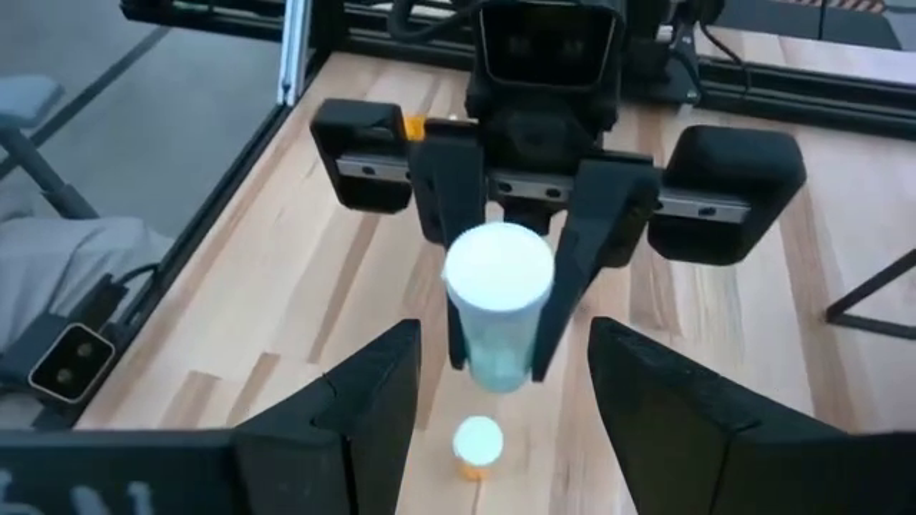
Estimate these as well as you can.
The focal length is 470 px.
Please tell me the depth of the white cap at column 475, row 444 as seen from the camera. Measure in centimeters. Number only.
25.1

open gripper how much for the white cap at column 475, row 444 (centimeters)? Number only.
2.7

